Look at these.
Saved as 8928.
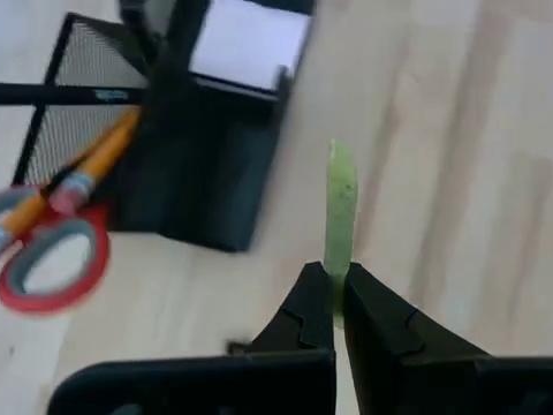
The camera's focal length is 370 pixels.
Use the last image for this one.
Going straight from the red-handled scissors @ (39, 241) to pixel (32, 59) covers 219 millimeters.
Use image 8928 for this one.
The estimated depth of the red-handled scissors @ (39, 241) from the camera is 165 millimeters.
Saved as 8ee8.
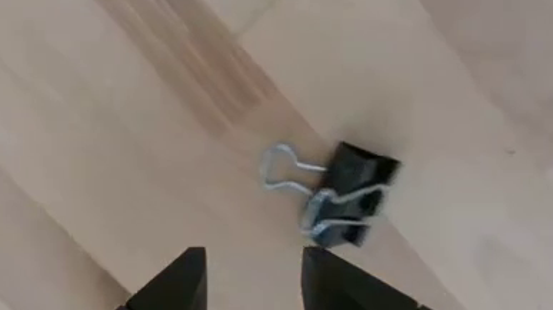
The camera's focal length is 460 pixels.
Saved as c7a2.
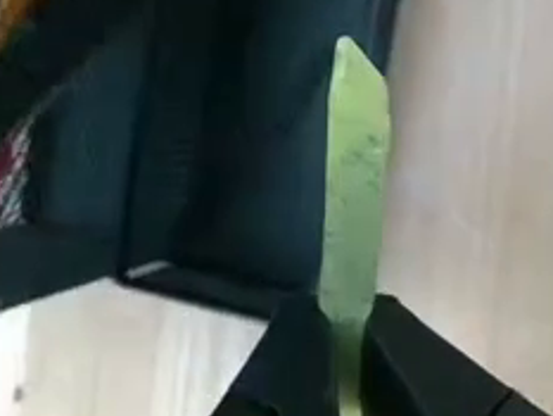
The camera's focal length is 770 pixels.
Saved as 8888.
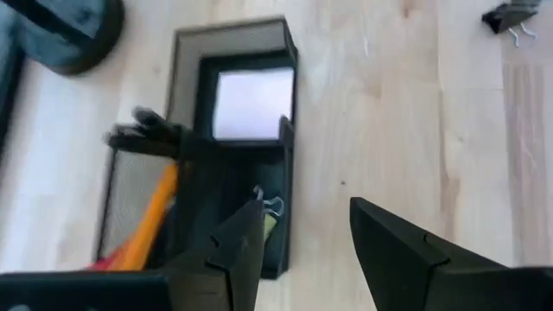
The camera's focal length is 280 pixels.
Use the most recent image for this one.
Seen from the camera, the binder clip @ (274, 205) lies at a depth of 246 millimeters.
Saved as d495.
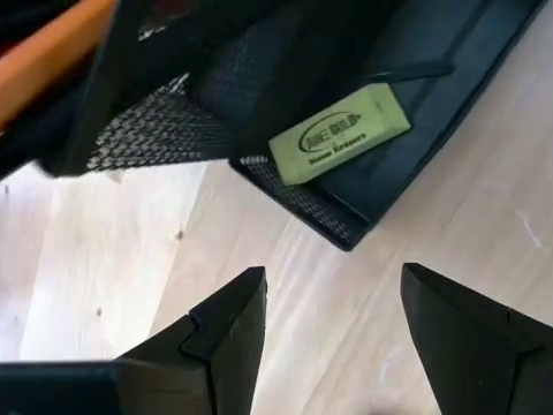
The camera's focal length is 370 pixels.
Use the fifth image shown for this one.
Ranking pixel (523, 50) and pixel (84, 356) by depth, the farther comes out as pixel (84, 356).
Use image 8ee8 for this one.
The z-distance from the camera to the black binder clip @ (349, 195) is 156 millimeters.
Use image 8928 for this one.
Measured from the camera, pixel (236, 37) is 286 millimeters away.
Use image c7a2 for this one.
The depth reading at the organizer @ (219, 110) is 218 millimeters.
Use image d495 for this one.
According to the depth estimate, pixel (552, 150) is 118 millimeters from the camera.
